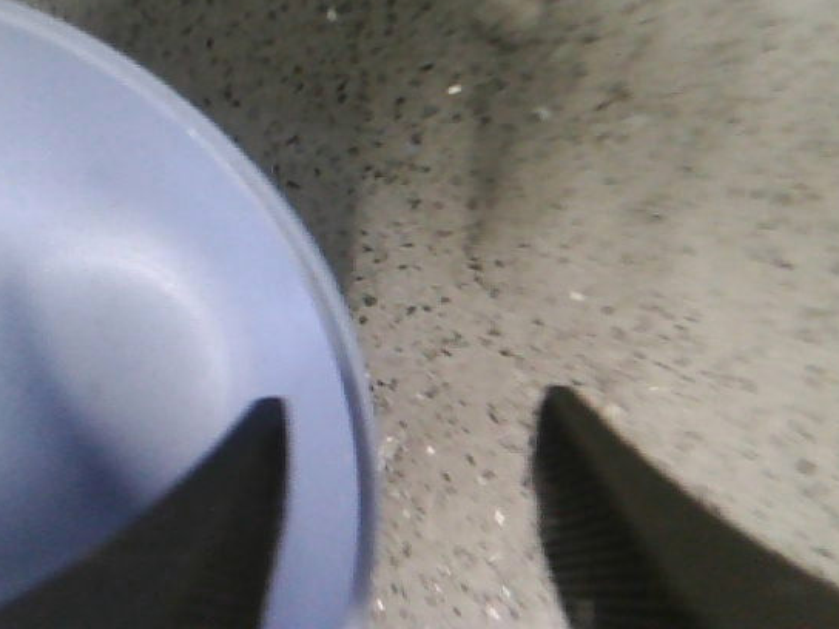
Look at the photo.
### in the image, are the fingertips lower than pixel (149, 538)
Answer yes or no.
No

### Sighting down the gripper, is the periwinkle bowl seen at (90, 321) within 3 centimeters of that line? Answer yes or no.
No

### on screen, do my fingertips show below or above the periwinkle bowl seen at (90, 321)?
Below

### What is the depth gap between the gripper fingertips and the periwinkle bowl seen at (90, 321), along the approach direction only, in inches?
2.2 inches

